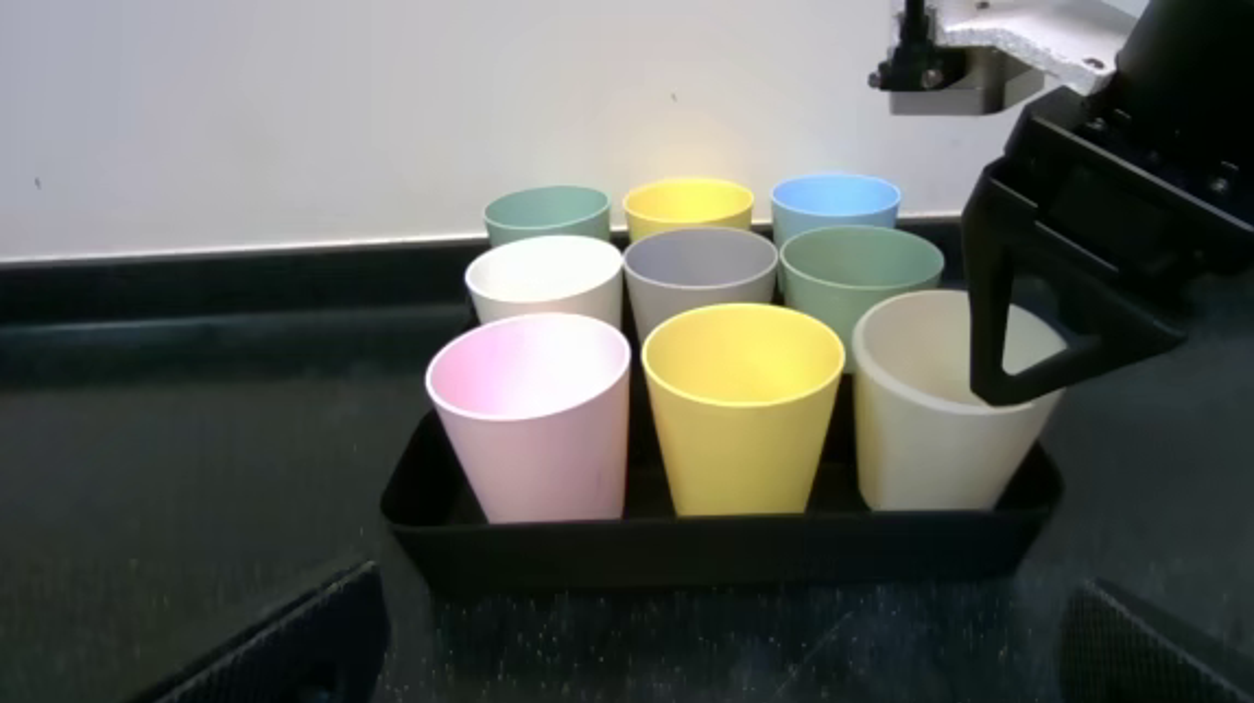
The pink cup at <531, 374> — how wide is it in reality?
A) 3.8 cm B) 6.6 cm C) 11.4 cm
B
What does the yellow cup at <739, 359> measure across?
A) 3.9 cm B) 6.4 cm C) 10.4 cm D) 2.4 cm
B
How far is the white cup at <540, 273> from me, looking through this camera?
A) 21.2 cm B) 37.0 cm C) 12.1 cm D) 64.8 cm
B
Estimate the camera's range to the pink cup at <531, 374>.
A) 112.7 cm B) 30.6 cm C) 16.0 cm D) 58.8 cm
B
